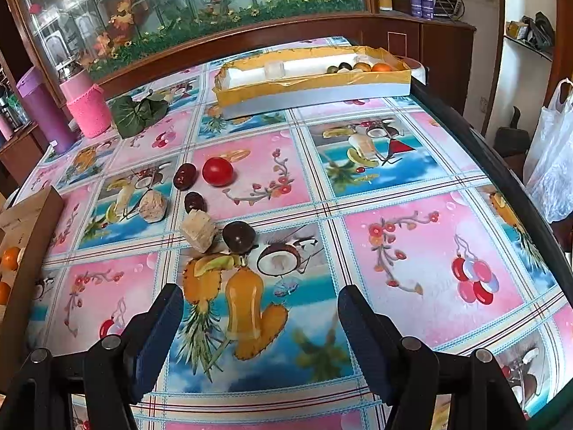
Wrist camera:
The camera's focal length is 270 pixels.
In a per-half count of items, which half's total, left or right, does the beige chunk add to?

left

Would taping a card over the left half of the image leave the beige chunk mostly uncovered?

no

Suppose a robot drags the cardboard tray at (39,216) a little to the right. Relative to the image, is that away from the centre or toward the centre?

toward the centre

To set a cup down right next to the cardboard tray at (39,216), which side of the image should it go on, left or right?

left

